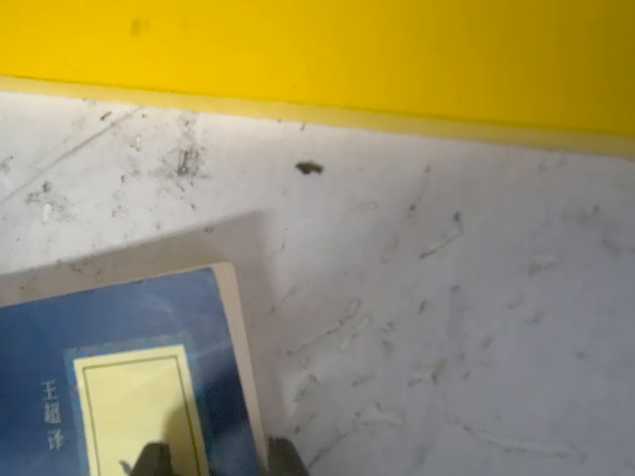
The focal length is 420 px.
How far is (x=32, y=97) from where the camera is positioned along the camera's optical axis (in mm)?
109

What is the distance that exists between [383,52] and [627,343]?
0.236ft

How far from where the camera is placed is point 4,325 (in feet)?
0.303

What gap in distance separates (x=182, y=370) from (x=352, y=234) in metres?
0.049

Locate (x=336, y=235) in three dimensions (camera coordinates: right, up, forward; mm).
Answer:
(3, 1, 104)

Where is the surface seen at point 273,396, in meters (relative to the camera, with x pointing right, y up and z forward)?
(-0.011, -0.035, 0.103)

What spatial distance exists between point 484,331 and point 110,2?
0.113 meters

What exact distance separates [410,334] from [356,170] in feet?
0.120

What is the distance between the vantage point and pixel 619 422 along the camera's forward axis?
0.329 feet

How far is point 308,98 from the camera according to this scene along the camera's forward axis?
0.311 feet

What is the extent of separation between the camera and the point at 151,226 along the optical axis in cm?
10.6

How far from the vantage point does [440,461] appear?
0.332 ft

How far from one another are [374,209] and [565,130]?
1.46 inches

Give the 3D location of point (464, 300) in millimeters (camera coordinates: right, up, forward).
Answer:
(30, -12, 102)

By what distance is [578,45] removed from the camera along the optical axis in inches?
3.67

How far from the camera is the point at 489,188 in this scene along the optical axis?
0.103 meters

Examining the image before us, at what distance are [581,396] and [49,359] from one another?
11.5 centimetres

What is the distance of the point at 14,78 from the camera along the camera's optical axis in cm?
9.8
